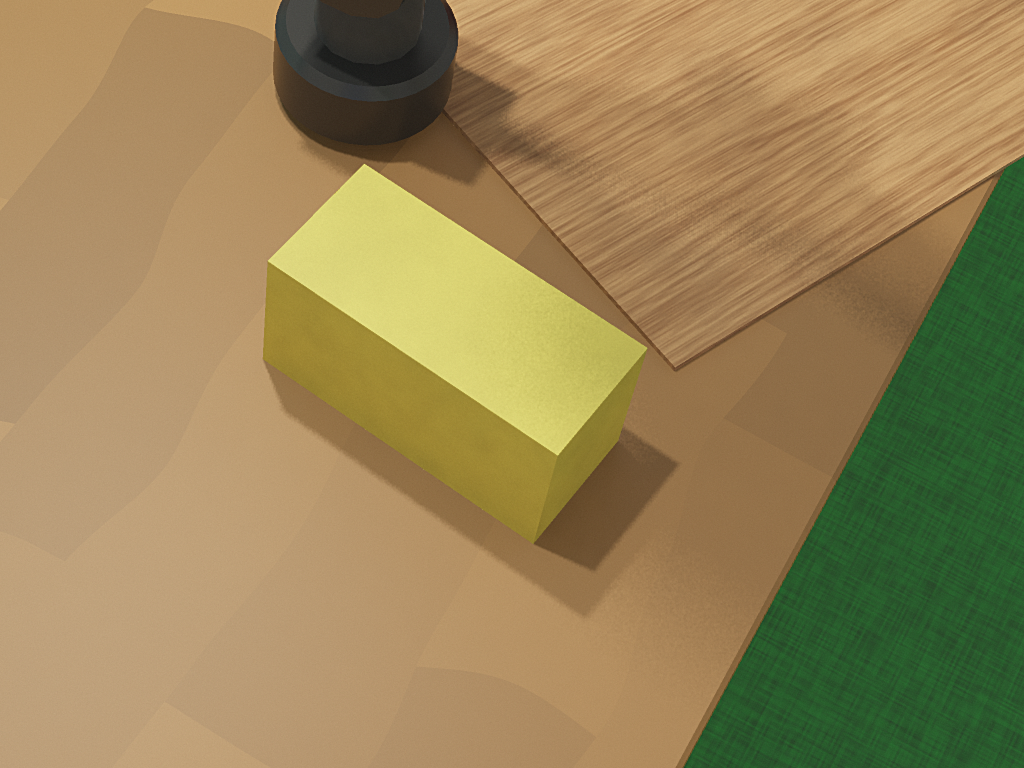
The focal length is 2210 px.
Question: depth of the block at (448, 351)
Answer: 75.2cm.

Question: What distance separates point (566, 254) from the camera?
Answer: 85.8cm.

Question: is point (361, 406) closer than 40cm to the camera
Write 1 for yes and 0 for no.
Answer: 0

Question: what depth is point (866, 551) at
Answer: 153.7cm.

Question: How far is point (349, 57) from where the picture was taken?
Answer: 84.6cm.

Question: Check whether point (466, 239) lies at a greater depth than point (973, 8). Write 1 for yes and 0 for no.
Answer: 0

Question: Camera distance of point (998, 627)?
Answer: 151.8cm.

